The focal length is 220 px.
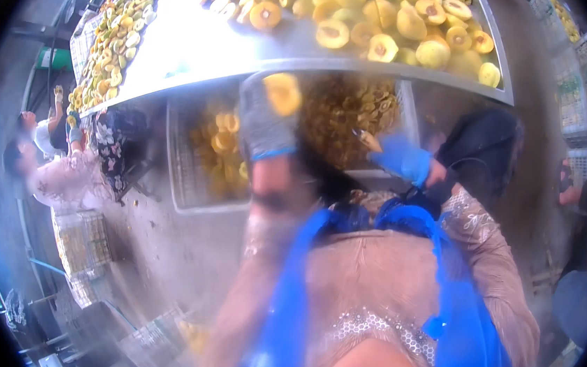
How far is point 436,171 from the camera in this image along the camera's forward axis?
28.7 centimetres

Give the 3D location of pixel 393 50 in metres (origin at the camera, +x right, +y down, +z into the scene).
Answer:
(0.183, -0.249, 0.311)

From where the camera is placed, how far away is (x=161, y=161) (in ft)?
3.417

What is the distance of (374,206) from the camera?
1.203 feet

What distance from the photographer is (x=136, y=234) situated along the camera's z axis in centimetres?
134.3

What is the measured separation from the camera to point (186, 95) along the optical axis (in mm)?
731

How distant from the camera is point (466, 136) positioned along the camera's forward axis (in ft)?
1.021

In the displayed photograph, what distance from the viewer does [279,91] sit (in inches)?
11.02

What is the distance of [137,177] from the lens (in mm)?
1176

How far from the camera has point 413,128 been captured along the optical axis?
1.496 ft
